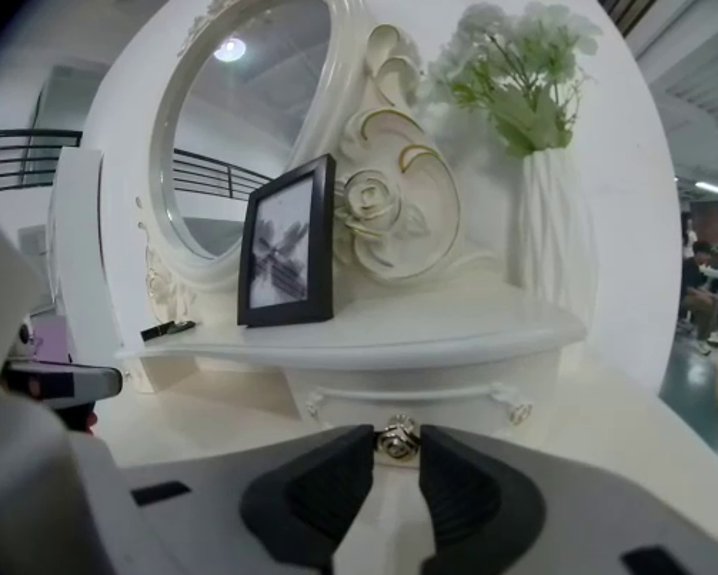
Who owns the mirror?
The photo can't tell me who owns the mirror.
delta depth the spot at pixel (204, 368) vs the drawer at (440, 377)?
28.2 centimeters
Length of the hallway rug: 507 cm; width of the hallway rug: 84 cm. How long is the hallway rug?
The hallway rug is 507 cm long.
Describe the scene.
A gripper's dark jaws are at the ornate metal knob of a white vanity drawer. Above the drawer are an ornate white mirror, a dark picture frame and a ribbed white vase of pale flowers. Railings are visible to the left, and a person sits in the background on the right.
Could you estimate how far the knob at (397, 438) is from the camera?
9.0 centimeters
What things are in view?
I can see a mirror, a dark picture frame, a white vase with pale flowers, a drawer with a metal knob, a small black object, black railings, a seated person and gripper jaws.
